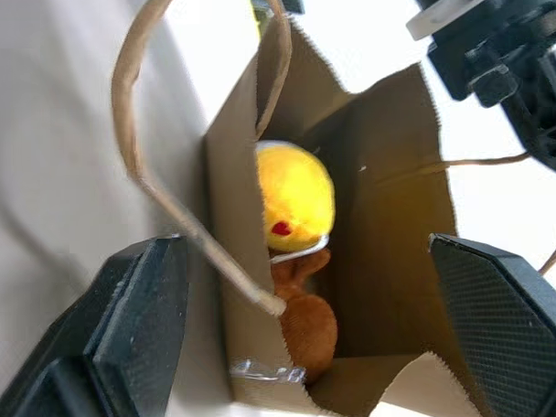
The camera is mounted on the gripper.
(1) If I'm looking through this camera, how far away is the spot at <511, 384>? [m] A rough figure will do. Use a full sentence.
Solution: The depth of the spot at <511, 384> is 0.07 m.
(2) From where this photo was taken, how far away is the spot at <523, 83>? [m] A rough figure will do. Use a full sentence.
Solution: The spot at <523, 83> appears at a camera distance of 0.16 m.
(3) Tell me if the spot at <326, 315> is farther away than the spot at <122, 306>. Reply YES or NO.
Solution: YES.
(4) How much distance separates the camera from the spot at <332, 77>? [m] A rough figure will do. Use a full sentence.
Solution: The camera sees the spot at <332, 77> at a depth of 0.21 m.
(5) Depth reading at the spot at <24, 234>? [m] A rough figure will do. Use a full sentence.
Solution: Relative to the camera, the spot at <24, 234> sits at a depth of 0.11 m.
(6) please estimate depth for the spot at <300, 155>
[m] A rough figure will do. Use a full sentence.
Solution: The range from the camera to the spot at <300, 155> is 0.20 m.
